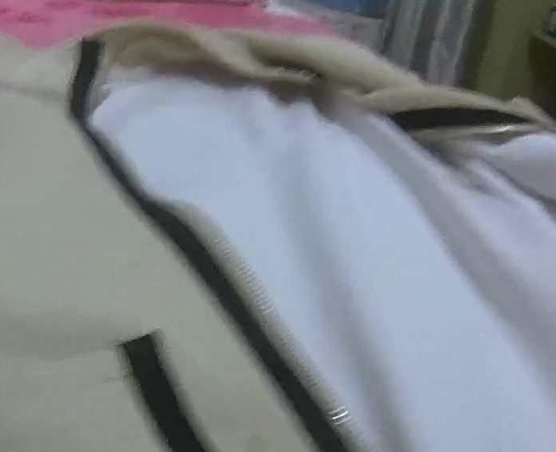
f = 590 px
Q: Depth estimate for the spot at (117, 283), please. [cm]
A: 23.2
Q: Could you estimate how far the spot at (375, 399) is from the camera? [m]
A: 0.219
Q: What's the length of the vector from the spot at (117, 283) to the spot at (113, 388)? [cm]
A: 5.4
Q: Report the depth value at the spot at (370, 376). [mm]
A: 228
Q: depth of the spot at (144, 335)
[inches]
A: 8.4
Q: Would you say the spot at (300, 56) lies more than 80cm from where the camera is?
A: no
